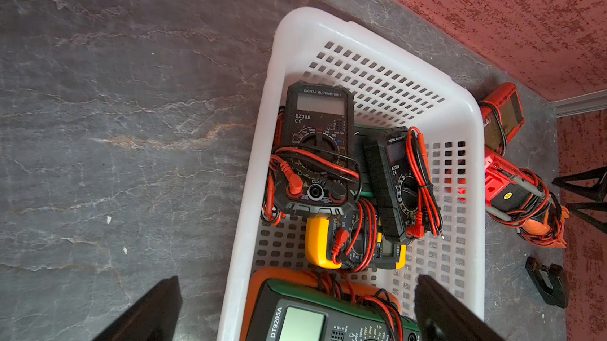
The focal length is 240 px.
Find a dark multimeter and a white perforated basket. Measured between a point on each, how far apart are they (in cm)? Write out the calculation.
Dark multimeter: at (309, 331), depth ≈ 19.0 cm
White perforated basket: at (325, 50), depth ≈ 22.2 cm
Offset across the image ≈ 21.8 cm
Depth offset = 22.2 - 19.0 = 3.2 cm
Distance = √(offset across the image² + depth offset²) = √(21.8² + 3.2²) = 22.0 cm
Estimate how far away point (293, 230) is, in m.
0.276
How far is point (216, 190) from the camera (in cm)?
25.1
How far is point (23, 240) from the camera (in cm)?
18.8
